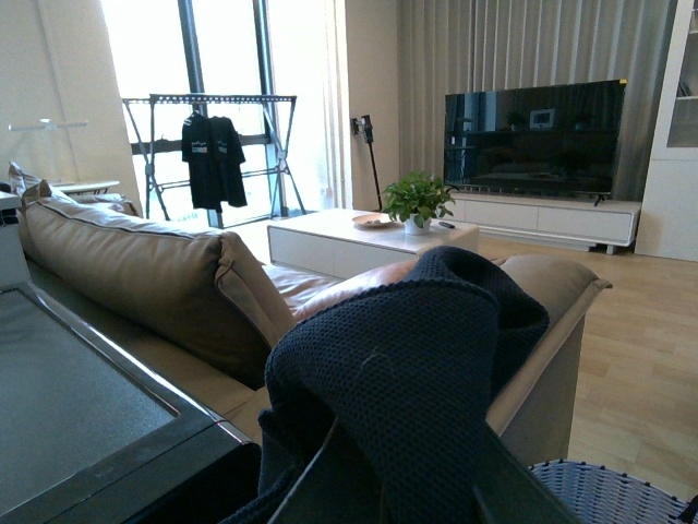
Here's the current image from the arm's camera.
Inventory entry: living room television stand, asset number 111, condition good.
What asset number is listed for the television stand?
Asset number 111

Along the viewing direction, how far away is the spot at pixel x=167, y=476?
Looks like 0.230 meters.

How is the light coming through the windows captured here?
The windows are so bright that the view outside is washed out to white.

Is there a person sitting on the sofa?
No, nobody is sitting there.

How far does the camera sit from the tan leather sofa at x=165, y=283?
Somewhere near 0.633 meters.

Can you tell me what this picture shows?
It shows a living room with a tan sofa, a white coffee table, a television and a clothes rack by tall windows, with a dark cloth held close to the camera.

